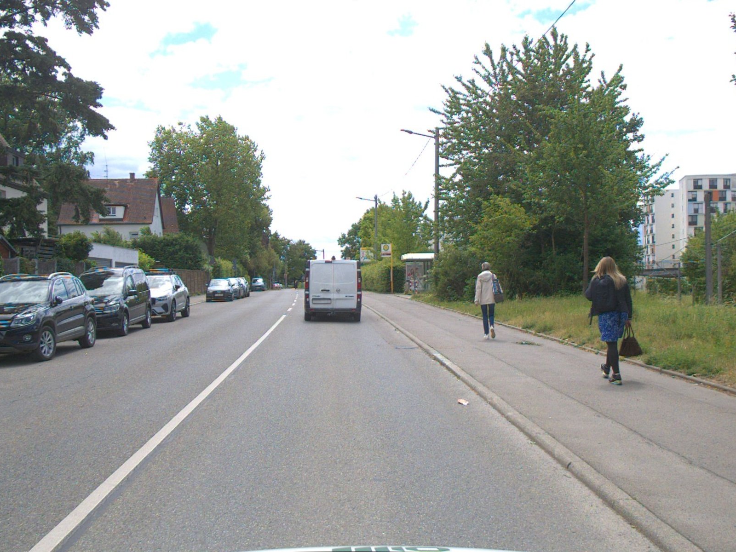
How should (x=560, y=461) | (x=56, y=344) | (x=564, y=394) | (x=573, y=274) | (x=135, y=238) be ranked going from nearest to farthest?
(x=560, y=461)
(x=564, y=394)
(x=56, y=344)
(x=573, y=274)
(x=135, y=238)

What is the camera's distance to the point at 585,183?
26572mm

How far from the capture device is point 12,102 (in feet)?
96.2

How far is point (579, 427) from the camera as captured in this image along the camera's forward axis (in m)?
7.33

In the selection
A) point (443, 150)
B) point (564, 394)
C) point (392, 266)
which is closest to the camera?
point (564, 394)

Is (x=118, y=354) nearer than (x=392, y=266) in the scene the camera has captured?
Yes

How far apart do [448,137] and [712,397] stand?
105ft

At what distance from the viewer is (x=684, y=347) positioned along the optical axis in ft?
37.2

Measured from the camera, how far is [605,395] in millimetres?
9103

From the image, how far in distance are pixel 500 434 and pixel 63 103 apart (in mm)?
26730

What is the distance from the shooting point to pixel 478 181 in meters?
35.5

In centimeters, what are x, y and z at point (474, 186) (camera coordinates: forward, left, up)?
(3467, -498, 399)

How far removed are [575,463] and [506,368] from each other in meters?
5.76

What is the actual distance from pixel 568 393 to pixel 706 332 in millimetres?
5439

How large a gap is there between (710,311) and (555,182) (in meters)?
11.2

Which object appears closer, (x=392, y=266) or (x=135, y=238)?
(x=392, y=266)

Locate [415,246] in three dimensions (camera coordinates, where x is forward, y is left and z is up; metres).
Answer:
(60.98, -3.89, 2.31)

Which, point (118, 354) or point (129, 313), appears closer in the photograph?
point (118, 354)

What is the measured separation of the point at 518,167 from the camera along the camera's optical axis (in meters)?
31.8

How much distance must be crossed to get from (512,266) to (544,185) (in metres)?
6.98

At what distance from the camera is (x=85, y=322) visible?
16.6 m

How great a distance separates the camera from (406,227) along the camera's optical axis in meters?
59.2

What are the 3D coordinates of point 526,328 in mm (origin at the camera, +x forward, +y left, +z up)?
(19077, -4030, -1277)
